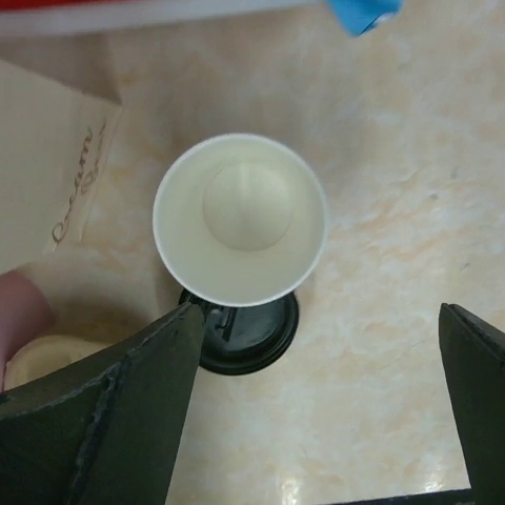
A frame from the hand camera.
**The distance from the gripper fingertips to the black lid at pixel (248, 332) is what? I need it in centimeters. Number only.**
23.1

